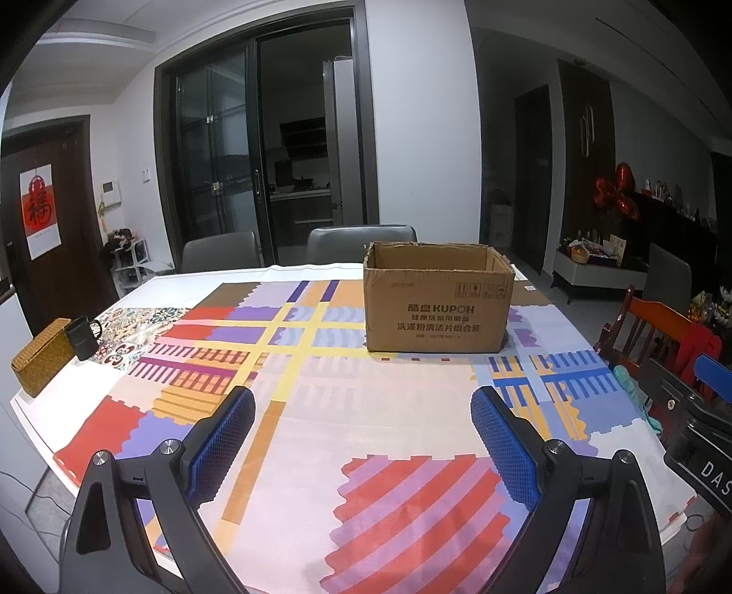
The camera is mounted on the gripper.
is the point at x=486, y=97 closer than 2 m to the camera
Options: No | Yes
No
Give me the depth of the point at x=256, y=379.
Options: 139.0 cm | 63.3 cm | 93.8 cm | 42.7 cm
42.7 cm
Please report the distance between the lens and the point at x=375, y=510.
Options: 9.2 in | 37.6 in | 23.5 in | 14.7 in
9.2 in
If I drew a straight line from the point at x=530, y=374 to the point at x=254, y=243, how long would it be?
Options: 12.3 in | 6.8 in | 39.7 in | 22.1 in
39.7 in
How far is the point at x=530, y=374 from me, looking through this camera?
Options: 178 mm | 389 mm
389 mm
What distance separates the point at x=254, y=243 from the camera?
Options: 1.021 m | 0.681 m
1.021 m
